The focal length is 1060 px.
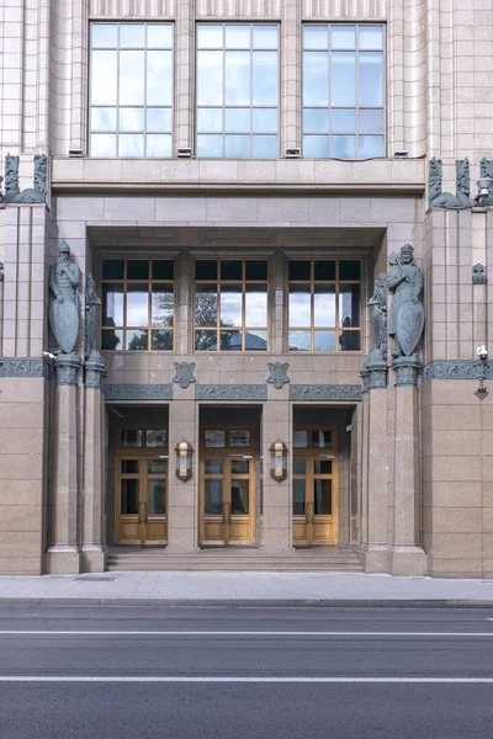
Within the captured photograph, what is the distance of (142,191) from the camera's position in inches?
991

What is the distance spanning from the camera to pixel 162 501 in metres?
29.0

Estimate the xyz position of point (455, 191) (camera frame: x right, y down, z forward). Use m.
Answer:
(4.79, -4.09, 24.36)

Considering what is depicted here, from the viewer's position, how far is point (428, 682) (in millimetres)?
10305

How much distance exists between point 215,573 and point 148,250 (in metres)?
8.43

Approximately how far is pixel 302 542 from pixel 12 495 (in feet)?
28.3

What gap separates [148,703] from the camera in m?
9.29

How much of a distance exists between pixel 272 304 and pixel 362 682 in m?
17.9

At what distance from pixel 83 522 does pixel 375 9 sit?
46.7 ft

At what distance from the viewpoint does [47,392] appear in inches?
957

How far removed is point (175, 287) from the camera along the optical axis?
2761cm

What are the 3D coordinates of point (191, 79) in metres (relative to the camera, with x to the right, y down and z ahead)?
(-1.33, -7.02, 25.69)

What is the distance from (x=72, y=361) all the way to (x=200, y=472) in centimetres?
581

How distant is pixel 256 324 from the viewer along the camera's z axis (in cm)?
2773

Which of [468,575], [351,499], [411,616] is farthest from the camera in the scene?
[351,499]

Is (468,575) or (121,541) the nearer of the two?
(468,575)

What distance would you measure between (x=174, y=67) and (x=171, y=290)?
5.62 m

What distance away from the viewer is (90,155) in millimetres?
25516

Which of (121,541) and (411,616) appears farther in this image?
(121,541)

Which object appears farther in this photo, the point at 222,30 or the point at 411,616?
the point at 222,30

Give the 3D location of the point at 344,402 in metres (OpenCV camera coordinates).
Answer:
(2.50, 0.83, 27.11)

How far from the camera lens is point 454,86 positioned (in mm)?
24703

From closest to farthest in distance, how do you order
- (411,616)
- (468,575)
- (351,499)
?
1. (411,616)
2. (468,575)
3. (351,499)
